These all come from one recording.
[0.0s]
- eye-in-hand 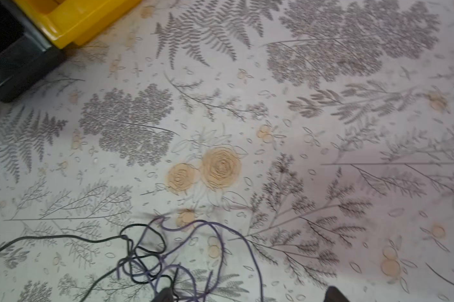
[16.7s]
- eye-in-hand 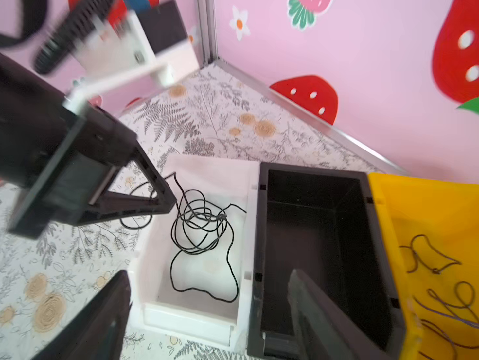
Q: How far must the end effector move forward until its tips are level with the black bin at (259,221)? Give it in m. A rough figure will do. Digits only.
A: 0.12
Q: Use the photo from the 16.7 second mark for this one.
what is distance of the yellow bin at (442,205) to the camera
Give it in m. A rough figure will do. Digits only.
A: 0.25
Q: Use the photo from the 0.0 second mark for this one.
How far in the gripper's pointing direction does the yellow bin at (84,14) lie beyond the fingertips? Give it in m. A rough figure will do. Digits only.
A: 0.23
